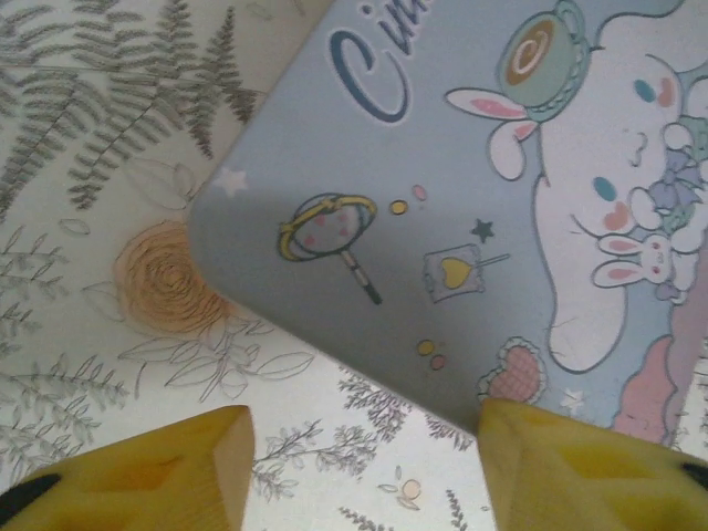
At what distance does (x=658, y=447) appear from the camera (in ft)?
0.223

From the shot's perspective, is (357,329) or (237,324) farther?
(237,324)

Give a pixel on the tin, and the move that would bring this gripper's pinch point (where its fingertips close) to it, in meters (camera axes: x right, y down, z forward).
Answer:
(465, 199), offset (0.023, -0.050, 0.005)

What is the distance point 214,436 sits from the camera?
0.249 feet

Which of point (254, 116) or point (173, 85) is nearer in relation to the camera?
point (254, 116)

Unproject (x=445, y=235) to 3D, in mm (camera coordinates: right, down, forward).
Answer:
(19, -7, 96)

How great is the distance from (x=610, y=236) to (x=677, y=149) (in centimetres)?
3.8

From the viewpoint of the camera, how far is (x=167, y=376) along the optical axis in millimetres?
144

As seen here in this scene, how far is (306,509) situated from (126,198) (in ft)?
0.412

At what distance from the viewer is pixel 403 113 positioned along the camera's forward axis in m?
0.096

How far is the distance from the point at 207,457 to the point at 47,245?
4.34 inches

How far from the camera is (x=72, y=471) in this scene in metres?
0.066

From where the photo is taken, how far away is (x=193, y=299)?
149 mm

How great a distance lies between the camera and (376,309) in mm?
89

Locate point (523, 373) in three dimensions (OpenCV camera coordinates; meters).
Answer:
(0.038, 0.025, 0.098)

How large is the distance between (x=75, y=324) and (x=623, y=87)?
7.06 inches

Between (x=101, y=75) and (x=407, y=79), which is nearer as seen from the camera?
(x=407, y=79)

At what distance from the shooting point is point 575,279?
4.17 inches
